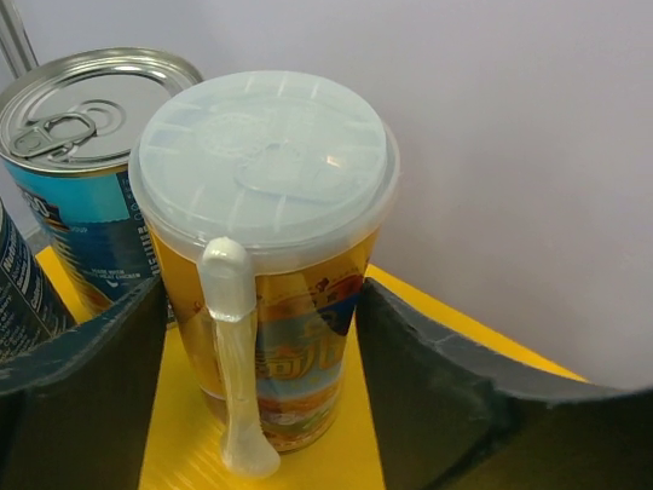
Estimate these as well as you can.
In a per-half count of items, which half's total, left or right, does the blue-labelled can located at (65, 125) not add to?
[a] right
[b] left
=> a
Was the camera aimed too far left to have the blue-labelled can located at (65, 125) centred?
[a] yes
[b] no
=> b
